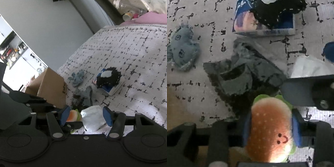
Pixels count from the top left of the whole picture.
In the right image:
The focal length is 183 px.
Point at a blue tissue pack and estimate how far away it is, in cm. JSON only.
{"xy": [245, 22], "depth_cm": 20.1}
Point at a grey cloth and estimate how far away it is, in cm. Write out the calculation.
Pixel: (242, 73)
Edge pixels: (217, 94), (267, 58)
Apparent size = √((267 − 217)² + (94 − 58)²) = 62 px
True size ≈ 6.4 cm
Depth = focal length × true size ÷ apparent size = 183 × 6.4 ÷ 62 = 18.9 cm
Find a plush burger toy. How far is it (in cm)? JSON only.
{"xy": [270, 131], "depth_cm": 12.8}
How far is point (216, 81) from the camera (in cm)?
18.1
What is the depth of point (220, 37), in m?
0.230
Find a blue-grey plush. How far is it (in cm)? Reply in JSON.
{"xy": [181, 48], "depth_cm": 21.4}
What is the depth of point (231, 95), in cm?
17.6
